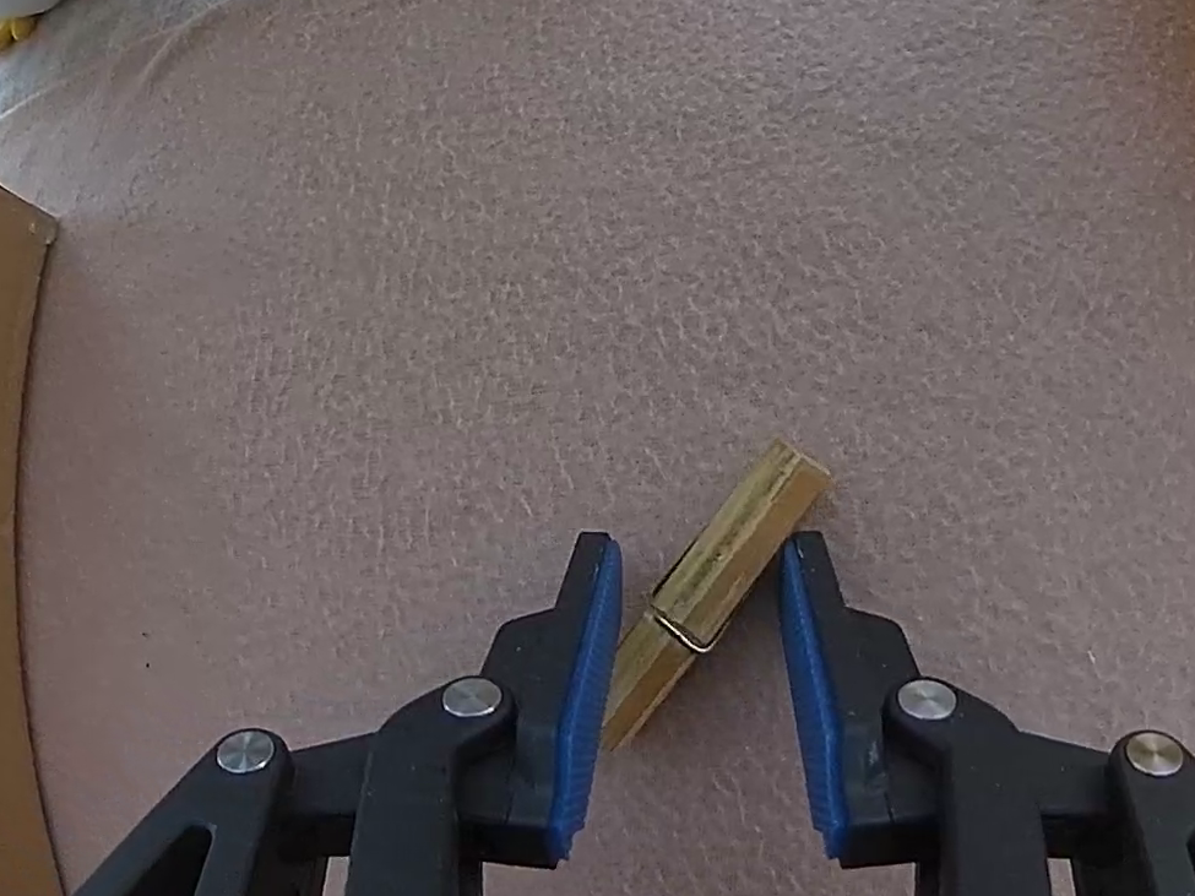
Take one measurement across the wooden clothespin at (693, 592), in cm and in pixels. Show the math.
Actual size ≈ 1.2 cm
Edge pixels: (667, 574), (729, 618)
Size in pixels = sqrt((729 - 667)^2 + (618 - 574)^2) = 76 px
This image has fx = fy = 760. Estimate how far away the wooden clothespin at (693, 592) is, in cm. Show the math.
Distance = focal length * actual size / size in pixels = 760 * 1.2 / 76 = 12.0 cm
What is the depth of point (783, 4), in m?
0.15
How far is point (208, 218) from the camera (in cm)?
16.3
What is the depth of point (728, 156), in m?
0.14
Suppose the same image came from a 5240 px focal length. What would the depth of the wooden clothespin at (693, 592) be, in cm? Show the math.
Distance = focal length * actual size / size in pixels = 5240 * 1.2 / 76 = 82.7 cm
